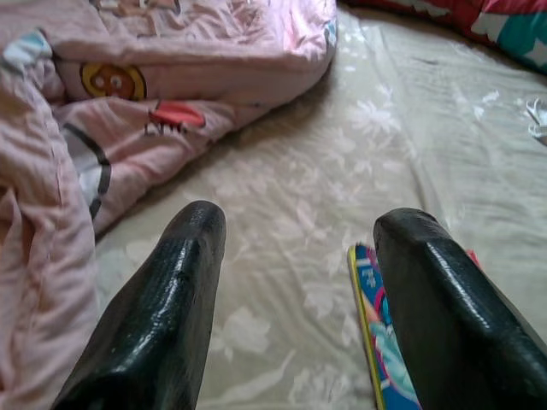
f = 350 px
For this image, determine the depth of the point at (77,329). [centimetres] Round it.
Depth: 26 centimetres.
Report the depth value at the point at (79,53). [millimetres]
407 millimetres, roughly.
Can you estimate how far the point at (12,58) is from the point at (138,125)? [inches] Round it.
I get 5 inches.
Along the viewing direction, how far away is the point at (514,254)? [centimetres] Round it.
Depth: 43 centimetres.
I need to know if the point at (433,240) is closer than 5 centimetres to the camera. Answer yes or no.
No.
